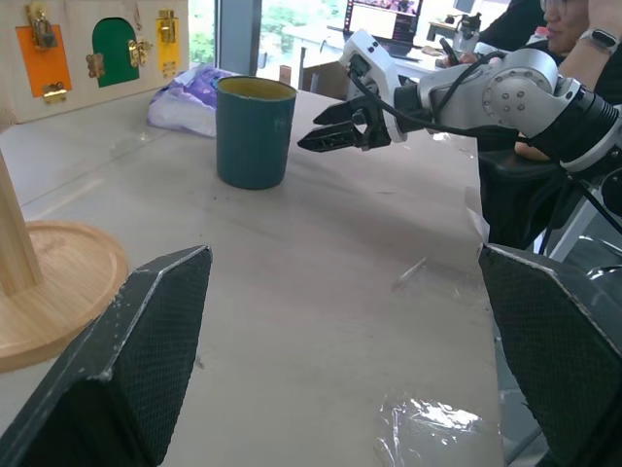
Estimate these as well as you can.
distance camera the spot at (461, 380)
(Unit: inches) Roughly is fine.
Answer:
I'd estimate 9 inches.
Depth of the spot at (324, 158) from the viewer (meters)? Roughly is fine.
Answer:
Depth: 0.48 meters.
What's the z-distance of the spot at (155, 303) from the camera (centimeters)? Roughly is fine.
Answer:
The depth is 7 centimeters.
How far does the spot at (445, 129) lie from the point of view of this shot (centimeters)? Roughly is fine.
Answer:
That's 34 centimeters.
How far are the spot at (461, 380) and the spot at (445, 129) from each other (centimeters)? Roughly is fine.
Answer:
Approximately 22 centimeters.
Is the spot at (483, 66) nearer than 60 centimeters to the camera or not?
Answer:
yes
